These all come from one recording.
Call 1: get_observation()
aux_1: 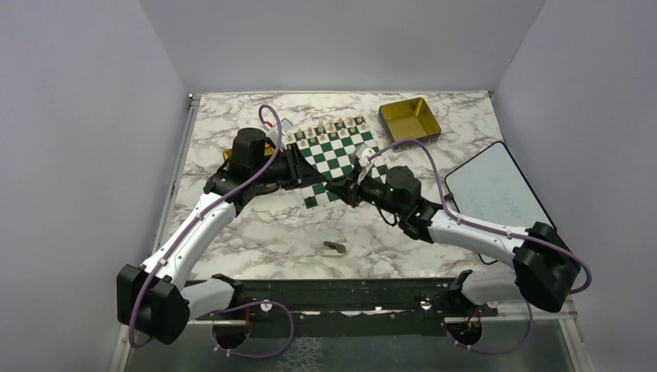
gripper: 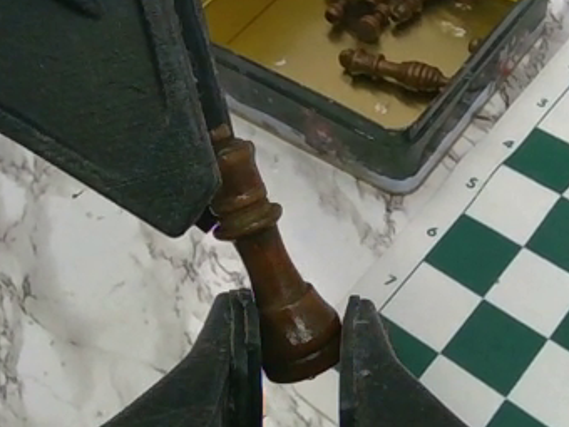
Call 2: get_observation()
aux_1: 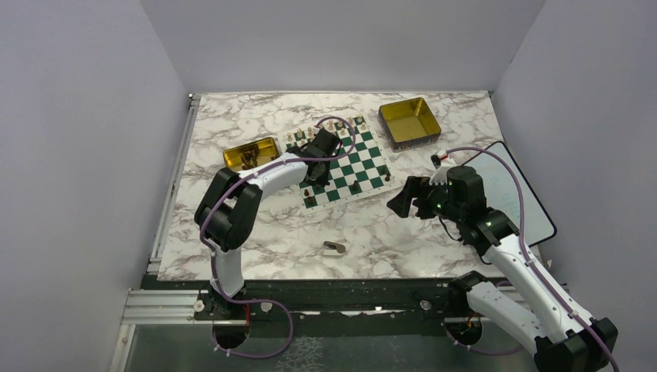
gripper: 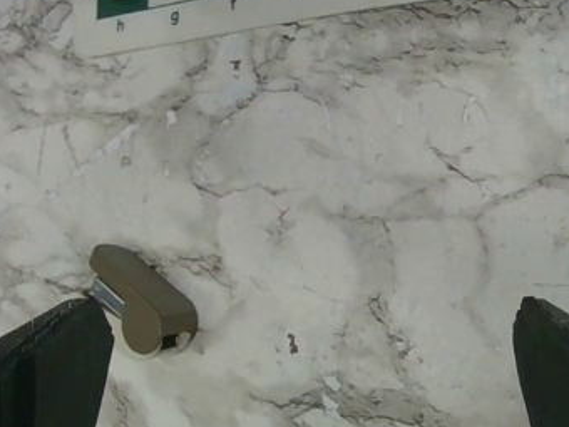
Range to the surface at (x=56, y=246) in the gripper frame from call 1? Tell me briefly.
Roughly 42.2 cm from the viewpoint.

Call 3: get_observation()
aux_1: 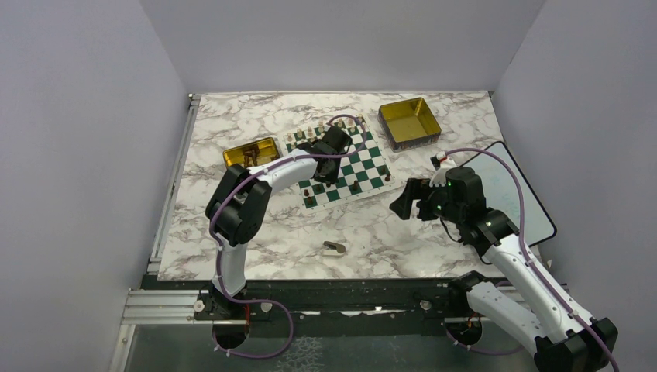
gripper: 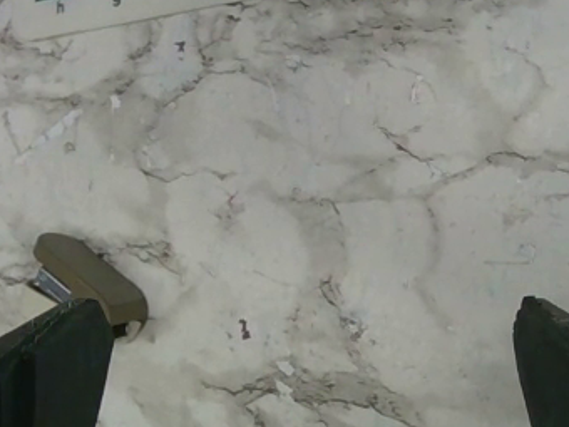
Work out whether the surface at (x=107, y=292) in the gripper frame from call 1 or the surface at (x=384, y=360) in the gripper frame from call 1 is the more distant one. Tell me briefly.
The surface at (x=107, y=292) in the gripper frame from call 1 lies farther out.

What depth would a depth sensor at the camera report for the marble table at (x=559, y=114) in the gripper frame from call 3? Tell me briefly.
I'd say 26.7 cm.

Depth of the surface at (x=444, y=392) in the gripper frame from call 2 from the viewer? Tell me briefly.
The surface at (x=444, y=392) in the gripper frame from call 2 sits about 29.8 cm away.

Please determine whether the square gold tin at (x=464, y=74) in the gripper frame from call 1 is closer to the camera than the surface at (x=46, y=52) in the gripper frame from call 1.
No

